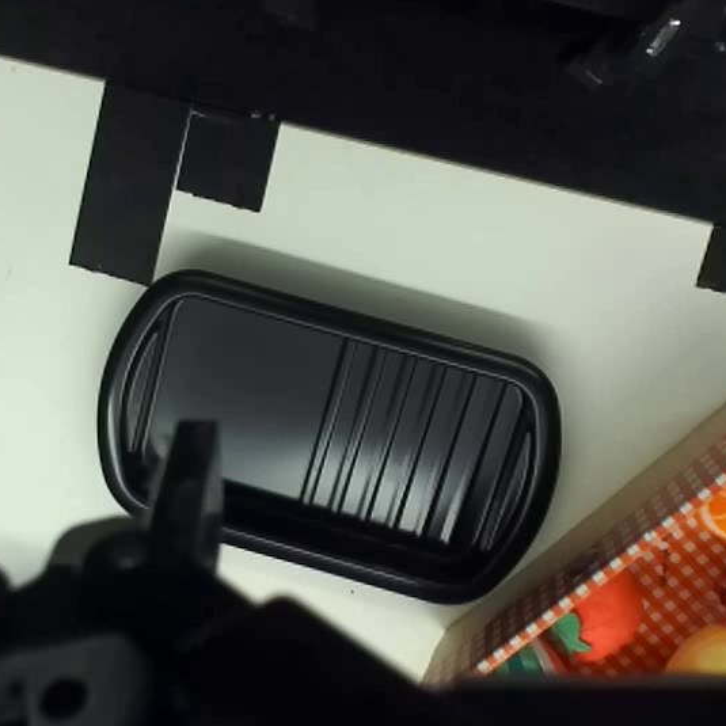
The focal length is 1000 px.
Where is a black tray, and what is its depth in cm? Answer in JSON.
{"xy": [387, 421], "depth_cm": 58.0}
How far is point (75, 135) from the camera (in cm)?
56.5
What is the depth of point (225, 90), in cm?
126.9
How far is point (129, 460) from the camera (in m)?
0.588
